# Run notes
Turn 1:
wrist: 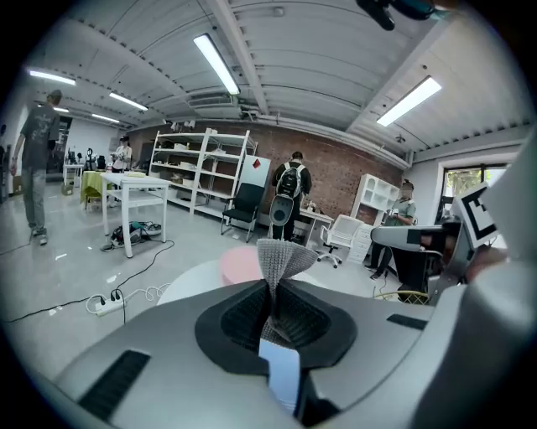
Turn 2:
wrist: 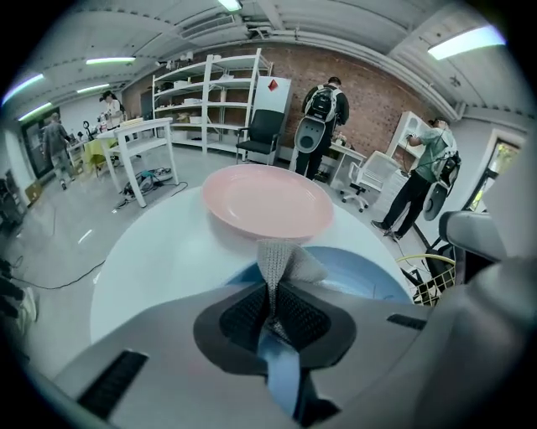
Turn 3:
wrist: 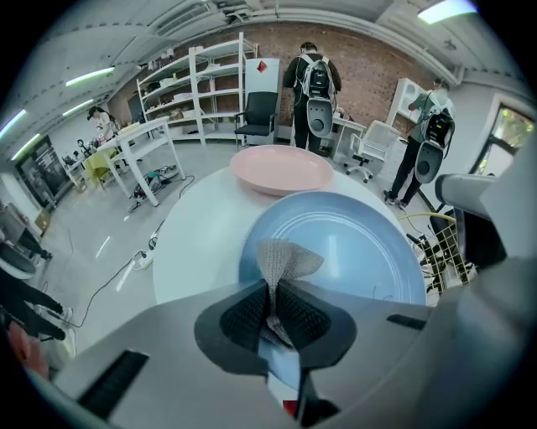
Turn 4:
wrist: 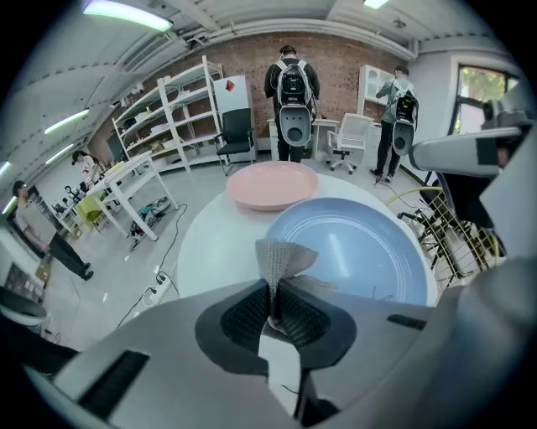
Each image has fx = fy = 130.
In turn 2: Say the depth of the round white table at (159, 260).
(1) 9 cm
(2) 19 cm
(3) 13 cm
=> (3) 13 cm
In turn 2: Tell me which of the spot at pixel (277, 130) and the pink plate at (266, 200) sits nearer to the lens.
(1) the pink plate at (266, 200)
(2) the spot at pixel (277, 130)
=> (1) the pink plate at (266, 200)
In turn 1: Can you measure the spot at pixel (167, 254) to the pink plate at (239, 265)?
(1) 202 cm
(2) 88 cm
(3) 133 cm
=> (3) 133 cm
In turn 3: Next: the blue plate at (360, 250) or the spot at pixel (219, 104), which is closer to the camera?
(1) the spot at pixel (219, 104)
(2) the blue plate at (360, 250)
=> (2) the blue plate at (360, 250)
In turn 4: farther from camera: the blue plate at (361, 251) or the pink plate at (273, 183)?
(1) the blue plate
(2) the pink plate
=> (2) the pink plate
